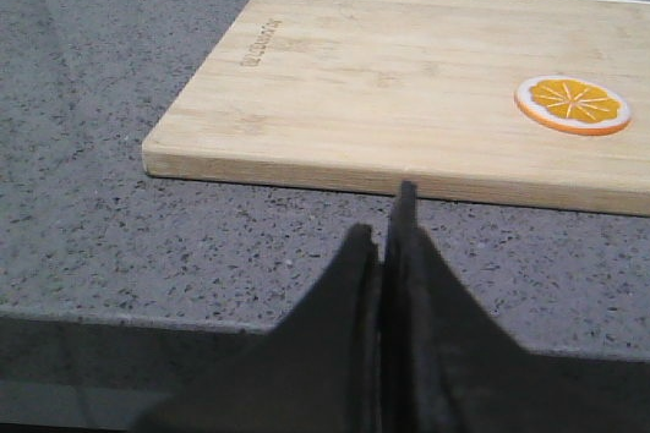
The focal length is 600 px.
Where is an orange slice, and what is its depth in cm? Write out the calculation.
Location: (575, 105)
Endpoints: (517, 91), (629, 119)
Span in pixels = √((629 − 517)² + (119 − 91)²) = 115 px
Real span ≈ 5.8 cm
Depth = focal length × real span ÷ span in pixels = 600 × 5.8 ÷ 115 = 30.3 cm
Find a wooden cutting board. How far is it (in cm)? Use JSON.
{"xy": [338, 86], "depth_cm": 32.4}
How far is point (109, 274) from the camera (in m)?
0.224
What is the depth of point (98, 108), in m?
0.322
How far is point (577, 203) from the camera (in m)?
0.267
